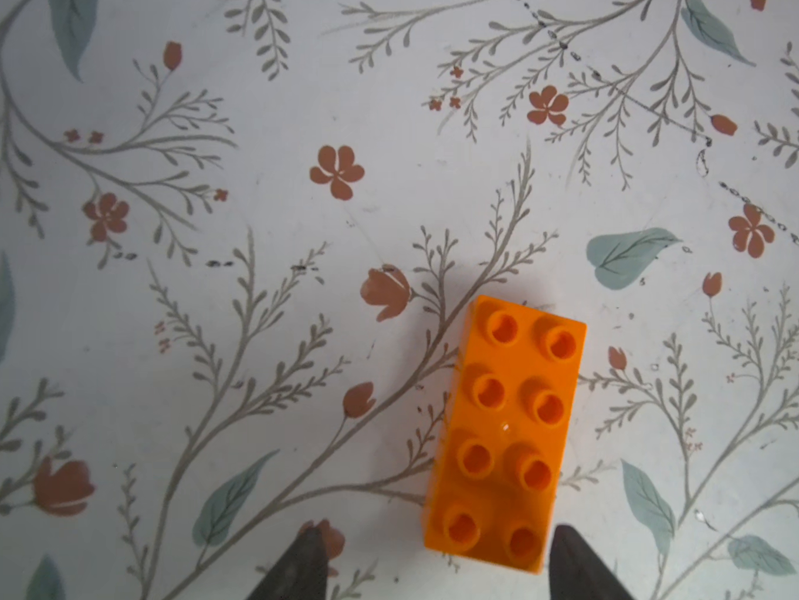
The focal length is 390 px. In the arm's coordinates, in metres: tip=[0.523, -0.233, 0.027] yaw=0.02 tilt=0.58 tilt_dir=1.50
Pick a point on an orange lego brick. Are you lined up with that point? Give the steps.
Orange lego brick: at (510, 431)
Where the gripper would land: (445, 543)
Gap right in the image ≈ 0.016 m
Gap up in the image ≈ 0.025 m
Image right, in the arm's axes = (cos(yaw), sin(yaw)) = (cos(0.02), sin(0.02)) = (1.000, 0.020)
Image up, in the arm's axes = (-sin(yaw), cos(yaw)) = (-0.020, 1.000)
Move = gap right * image right + gap up * image up = 0.016 * (1.000, 0.020) + 0.025 * (-0.020, 1.000) = (0.015, 0.025) m
Goal = tip + move = (0.523, -0.233) + (0.015, 0.025) = (0.538, -0.208) m
Distance to move = sqrt(0.015^2 + 0.025^2) = 0.029 m
Lined up (within 0.02 m)? 0.029 >= 0.02, so no
